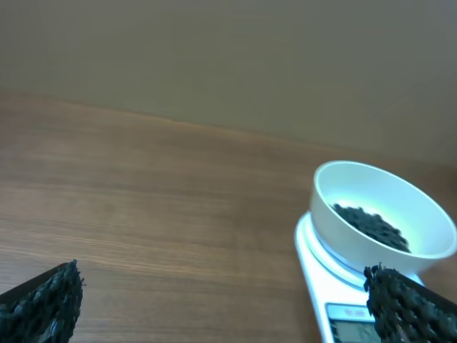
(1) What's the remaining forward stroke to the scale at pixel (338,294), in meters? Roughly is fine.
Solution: Roughly 0.17 meters.
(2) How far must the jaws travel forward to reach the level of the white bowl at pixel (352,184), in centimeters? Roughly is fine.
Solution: Roughly 31 centimeters.
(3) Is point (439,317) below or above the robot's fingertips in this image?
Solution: Below.
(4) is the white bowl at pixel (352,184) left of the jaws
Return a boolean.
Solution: False
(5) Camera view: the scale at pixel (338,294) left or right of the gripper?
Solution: Right.
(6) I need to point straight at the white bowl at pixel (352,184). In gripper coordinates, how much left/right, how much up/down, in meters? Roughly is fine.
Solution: Right 0.17 meters, down 0.13 meters.
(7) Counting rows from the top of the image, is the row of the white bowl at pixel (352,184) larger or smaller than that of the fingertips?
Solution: Smaller.
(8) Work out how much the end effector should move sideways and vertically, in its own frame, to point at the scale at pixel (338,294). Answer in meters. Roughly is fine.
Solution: Right 0.12 meters, down 0.20 meters.
